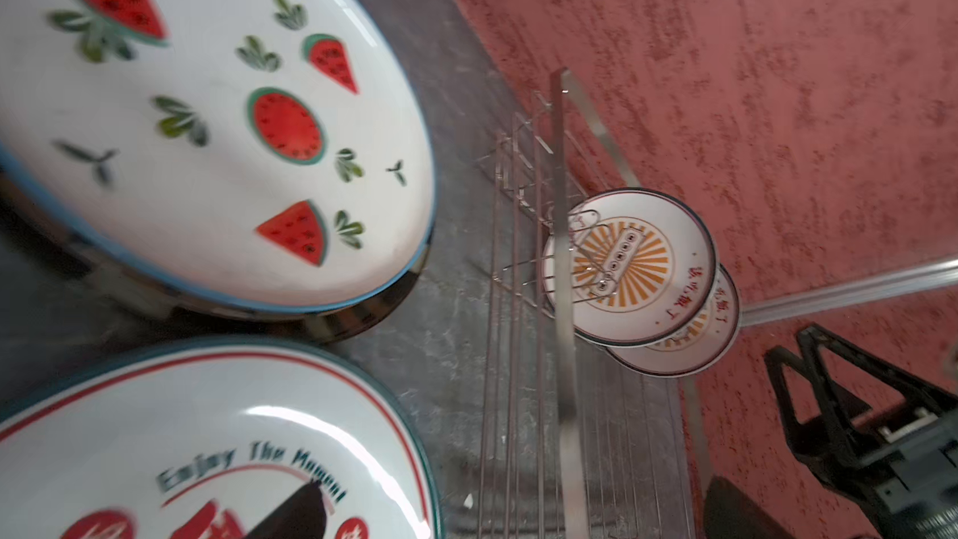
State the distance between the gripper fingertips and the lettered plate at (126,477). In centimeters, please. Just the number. 13.9
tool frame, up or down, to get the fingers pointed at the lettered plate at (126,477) down
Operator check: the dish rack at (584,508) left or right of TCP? right
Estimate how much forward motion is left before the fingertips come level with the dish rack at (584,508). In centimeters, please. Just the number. 6.6
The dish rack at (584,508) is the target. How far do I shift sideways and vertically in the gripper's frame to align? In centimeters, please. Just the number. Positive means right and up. 3.8, -9.8
